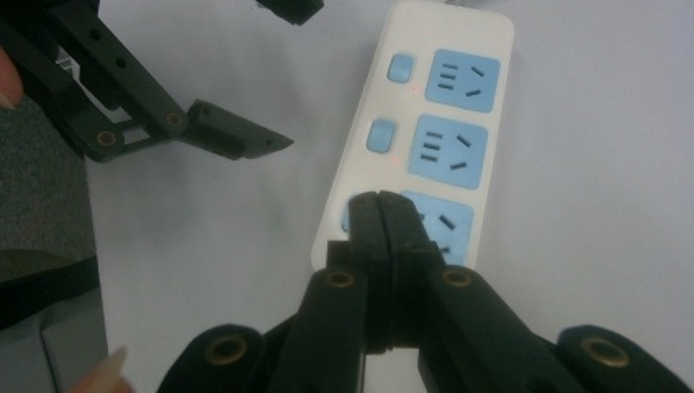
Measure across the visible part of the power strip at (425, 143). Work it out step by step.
Real size ≈ 6.9 cm
Edges: (351, 130), (493, 155)
Size in pixels = sqrt((493 - 351)^2 + (155 - 130)^2) = 144 px
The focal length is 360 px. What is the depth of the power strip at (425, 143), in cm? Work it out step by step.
Distance = focal length * real size / size in pixels = 360 * 6.9 / 144 = 17.2 cm
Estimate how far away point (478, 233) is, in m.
0.157
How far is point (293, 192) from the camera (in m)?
0.198
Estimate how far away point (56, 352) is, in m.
0.214
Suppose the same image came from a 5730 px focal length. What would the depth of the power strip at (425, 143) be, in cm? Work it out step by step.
Distance = focal length * real size / size in pixels = 5730 * 6.9 / 144 = 274.6 cm
